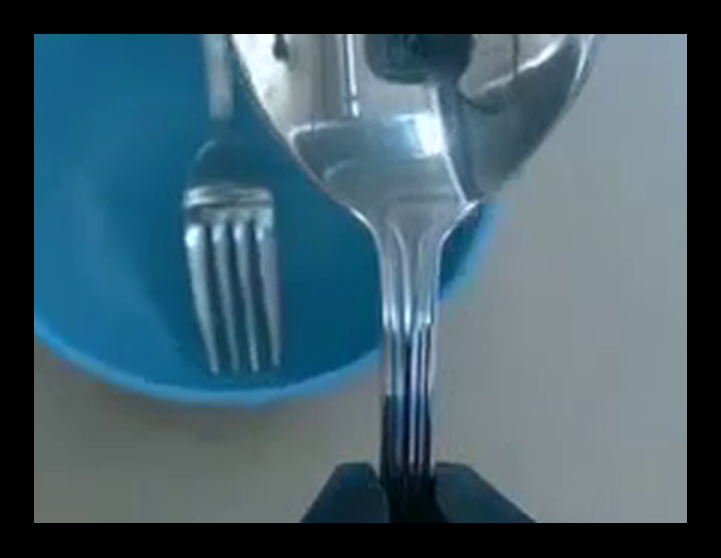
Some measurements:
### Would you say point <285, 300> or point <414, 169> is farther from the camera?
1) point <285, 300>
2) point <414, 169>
1

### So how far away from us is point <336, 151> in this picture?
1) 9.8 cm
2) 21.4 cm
1

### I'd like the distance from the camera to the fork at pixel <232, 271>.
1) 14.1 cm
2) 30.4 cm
2

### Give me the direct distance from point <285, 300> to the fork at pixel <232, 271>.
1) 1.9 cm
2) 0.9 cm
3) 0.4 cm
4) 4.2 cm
1

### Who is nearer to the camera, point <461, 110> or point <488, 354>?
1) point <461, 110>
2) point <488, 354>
1

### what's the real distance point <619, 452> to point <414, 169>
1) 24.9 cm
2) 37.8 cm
1

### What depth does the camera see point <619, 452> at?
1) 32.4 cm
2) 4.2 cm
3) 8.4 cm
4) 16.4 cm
1

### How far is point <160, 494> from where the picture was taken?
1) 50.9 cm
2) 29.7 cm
2

